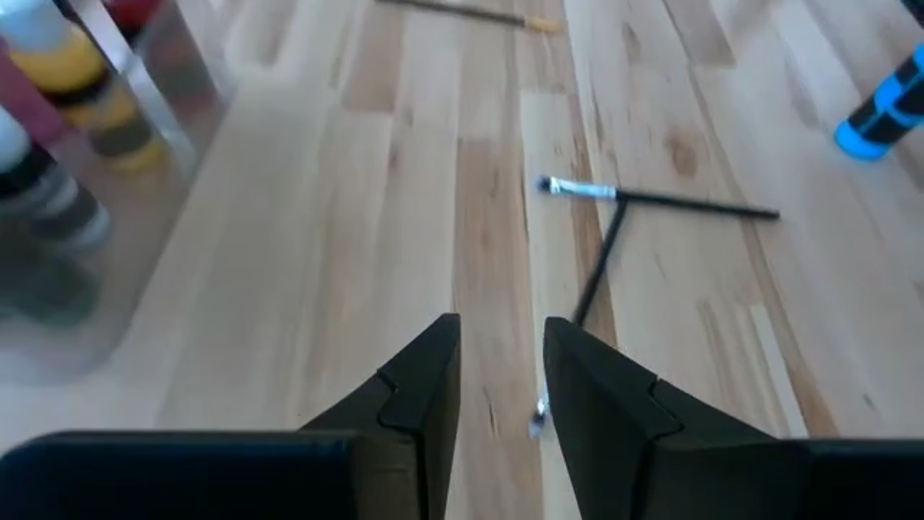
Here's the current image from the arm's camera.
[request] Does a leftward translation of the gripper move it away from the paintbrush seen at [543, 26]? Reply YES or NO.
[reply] YES
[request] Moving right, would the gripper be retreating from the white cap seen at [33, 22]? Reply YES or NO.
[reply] YES
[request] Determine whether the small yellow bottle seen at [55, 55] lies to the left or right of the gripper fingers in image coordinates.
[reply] left
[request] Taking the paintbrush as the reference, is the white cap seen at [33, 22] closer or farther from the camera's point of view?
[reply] closer
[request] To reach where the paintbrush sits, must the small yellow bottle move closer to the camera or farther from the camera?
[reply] farther
